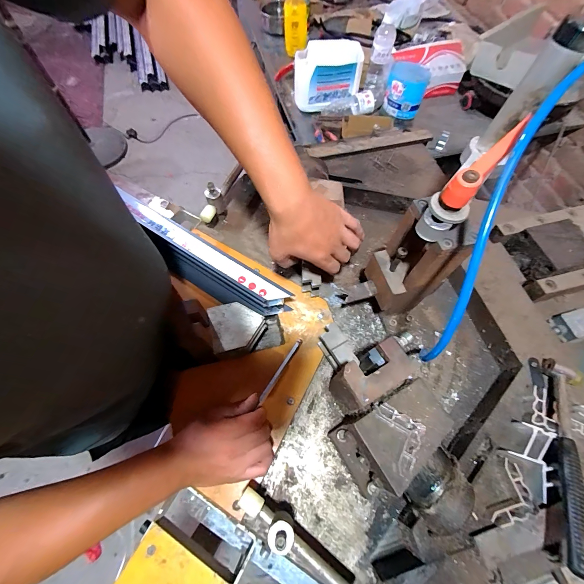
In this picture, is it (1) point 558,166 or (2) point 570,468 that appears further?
(1) point 558,166

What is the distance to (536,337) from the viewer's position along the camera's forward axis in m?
0.439

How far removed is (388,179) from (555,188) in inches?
40.13

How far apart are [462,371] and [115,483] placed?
19.75 inches

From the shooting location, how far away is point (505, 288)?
478 mm

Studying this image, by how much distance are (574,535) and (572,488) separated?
0.047 meters

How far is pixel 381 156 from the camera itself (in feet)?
2.014

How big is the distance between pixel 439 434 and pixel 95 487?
1.273ft

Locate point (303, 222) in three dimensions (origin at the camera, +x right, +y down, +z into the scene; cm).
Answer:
(1.3, -8.2, 33.9)

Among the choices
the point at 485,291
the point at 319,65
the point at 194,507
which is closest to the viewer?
the point at 194,507

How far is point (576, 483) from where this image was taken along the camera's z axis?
0.323 metres

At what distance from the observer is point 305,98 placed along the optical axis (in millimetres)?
979

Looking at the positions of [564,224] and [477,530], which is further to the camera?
[564,224]

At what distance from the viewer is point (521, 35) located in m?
0.953

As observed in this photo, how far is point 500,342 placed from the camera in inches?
18.01

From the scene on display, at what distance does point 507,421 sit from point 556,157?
1.197 m

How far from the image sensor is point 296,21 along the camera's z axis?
110.5 centimetres

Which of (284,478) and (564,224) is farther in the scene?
(564,224)

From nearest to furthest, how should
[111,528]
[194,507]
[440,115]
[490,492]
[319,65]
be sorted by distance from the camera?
[111,528] < [490,492] < [194,507] < [319,65] < [440,115]

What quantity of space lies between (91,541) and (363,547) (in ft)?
1.025

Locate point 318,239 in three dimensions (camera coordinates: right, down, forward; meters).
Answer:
(0.034, -0.067, 0.362)

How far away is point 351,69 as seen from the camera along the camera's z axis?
2.902ft

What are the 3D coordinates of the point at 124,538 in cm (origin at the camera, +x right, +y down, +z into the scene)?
(-66.4, 97.8, 113.3)
